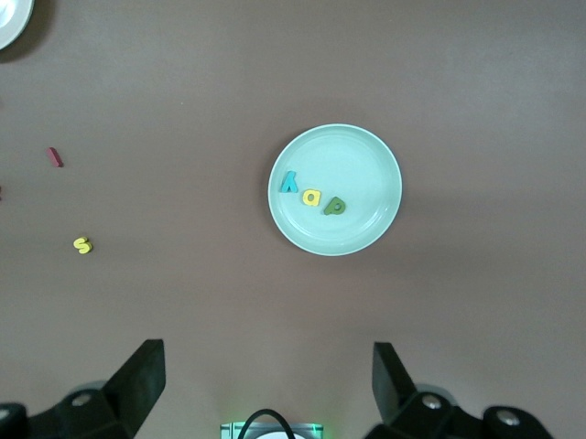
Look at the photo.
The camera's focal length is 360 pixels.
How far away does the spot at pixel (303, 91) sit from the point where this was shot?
19.8in
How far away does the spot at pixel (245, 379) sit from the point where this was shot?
25.2in
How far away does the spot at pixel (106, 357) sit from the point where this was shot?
24.1in
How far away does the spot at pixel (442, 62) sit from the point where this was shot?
19.7in
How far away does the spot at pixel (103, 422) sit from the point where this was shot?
3.8in
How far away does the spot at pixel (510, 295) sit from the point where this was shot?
24.2in
